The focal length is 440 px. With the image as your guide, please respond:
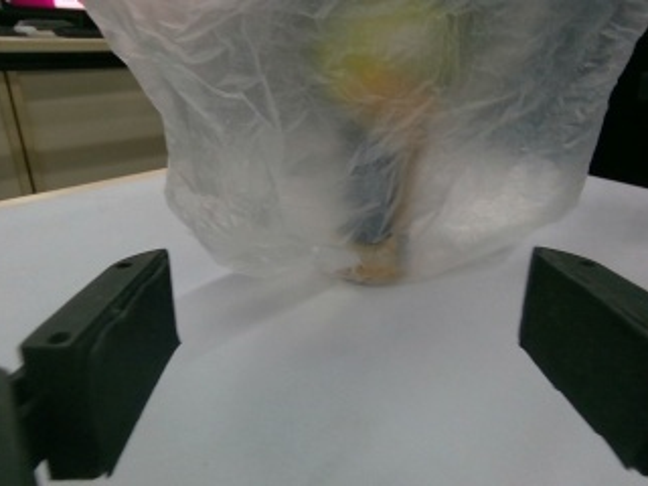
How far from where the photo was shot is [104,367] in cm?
6.7

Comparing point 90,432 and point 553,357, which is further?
point 553,357

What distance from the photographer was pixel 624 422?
0.075 meters

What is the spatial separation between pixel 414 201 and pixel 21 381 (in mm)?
260

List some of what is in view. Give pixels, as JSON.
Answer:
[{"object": "bag", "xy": [363, 132]}]

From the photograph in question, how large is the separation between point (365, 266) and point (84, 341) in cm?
25.8

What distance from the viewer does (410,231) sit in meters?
0.308

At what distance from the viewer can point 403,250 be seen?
1.030 feet

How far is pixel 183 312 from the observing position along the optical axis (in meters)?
0.284

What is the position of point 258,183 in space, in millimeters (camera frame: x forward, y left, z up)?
(259, 39, 35)

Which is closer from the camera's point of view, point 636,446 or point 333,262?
point 636,446

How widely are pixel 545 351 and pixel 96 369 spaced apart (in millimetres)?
86

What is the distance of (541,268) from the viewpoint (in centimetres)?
9.5

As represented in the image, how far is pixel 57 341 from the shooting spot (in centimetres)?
6.4

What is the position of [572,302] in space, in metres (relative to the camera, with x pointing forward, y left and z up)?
(0.086, -0.047, -0.011)

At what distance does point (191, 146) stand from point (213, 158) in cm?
1.4

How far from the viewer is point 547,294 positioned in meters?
0.093

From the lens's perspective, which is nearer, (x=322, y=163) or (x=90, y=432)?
(x=90, y=432)
